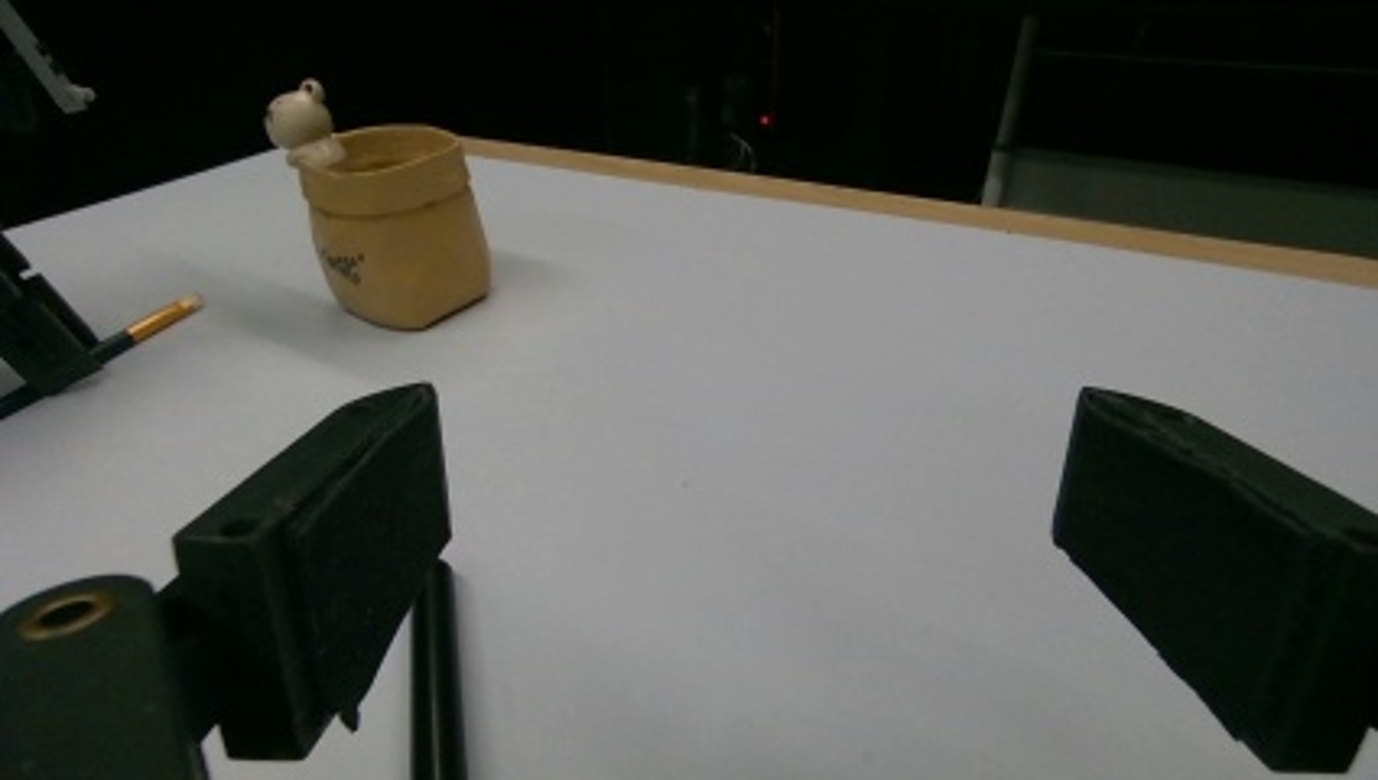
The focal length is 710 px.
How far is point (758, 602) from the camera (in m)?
0.20
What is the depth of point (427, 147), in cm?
34.7
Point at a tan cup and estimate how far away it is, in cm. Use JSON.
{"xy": [398, 229], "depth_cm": 30.7}
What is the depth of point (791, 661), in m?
0.18
